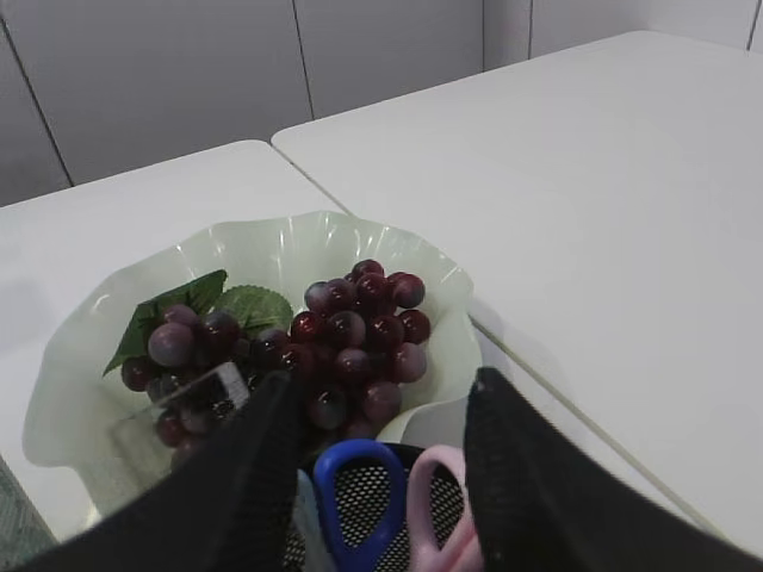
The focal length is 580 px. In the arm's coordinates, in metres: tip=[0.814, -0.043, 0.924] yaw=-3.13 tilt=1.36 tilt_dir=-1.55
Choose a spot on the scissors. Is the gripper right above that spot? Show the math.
Scissors: pixel (394, 501)
Where the gripper would land: (383, 544)
Error right in the picture ≈ 0.003 m
Error up in the picture ≈ 0.009 m
Picture right, in the arm's axes = (cos(yaw), sin(yaw)) = (cos(-3.13), sin(-3.13)) = (-1.000, -0.012)
Picture up, in the arm's axes = (-sin(yaw), cos(yaw)) = (0.012, -1.000)
Move = error right · picture right + error up · picture up = 0.003 · (-1.000, -0.012) + 0.009 · (0.012, -1.000) = (-0.003, -0.009) m
Target = tip + move = (0.814, -0.043) + (-0.003, -0.009) = (0.811, -0.052) m
Length of the move = √((-0.003)² + (-0.009)²) = 0.009 m
Lined up (within 0.02 m)? 0.009 < 0.02, so yes
